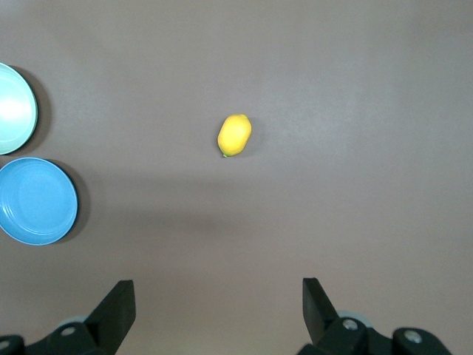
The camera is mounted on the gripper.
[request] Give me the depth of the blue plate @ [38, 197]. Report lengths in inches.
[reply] 25.0in
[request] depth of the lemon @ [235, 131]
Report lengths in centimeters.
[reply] 54.0cm
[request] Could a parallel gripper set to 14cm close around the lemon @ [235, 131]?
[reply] yep
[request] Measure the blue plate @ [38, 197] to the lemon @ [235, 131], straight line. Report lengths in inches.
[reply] 18.6in
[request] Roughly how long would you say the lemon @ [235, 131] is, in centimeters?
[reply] 9.1cm
